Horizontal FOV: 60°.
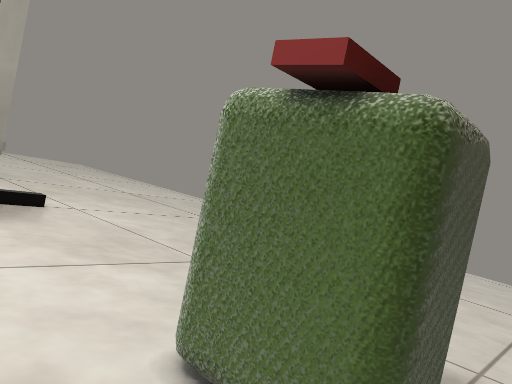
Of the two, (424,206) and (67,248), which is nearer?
(424,206)

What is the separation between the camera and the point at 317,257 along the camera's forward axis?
1.620 feet

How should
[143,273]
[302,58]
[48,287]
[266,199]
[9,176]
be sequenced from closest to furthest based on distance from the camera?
[302,58], [266,199], [48,287], [143,273], [9,176]

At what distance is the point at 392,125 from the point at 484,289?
1856 millimetres

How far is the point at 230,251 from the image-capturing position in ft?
1.89

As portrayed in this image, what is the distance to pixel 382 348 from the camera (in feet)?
1.46

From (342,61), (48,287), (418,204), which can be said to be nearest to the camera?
(418,204)

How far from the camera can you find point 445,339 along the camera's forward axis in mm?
538

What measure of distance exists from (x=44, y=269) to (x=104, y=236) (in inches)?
18.78

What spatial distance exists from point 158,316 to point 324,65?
22.28 inches

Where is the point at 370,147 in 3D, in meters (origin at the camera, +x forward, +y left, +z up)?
(0.467, -0.120, 0.047)

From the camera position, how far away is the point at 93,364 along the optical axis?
602 mm

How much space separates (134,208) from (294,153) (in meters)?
1.89

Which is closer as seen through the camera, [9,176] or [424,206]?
[424,206]

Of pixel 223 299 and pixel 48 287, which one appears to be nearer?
pixel 223 299

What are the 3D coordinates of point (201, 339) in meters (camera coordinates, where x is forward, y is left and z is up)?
(0.591, 0.073, -0.196)

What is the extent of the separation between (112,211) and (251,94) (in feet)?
5.21

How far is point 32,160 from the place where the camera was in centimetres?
422.7

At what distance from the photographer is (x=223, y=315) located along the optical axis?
57.1cm

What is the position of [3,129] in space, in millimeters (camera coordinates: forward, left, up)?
(4105, 2334, 578)

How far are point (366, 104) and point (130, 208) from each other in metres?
1.94

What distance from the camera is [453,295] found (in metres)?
0.53

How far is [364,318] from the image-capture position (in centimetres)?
45.4
